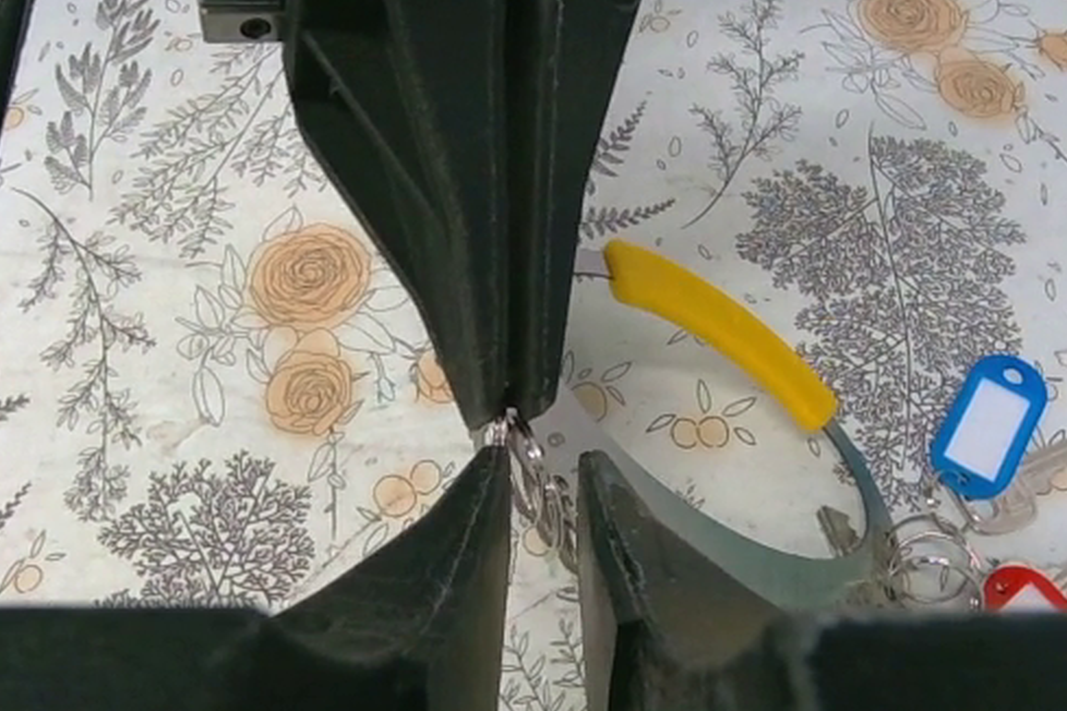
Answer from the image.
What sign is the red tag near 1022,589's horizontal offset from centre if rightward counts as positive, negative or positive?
positive
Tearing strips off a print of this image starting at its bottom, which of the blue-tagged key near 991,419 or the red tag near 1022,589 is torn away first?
the red tag
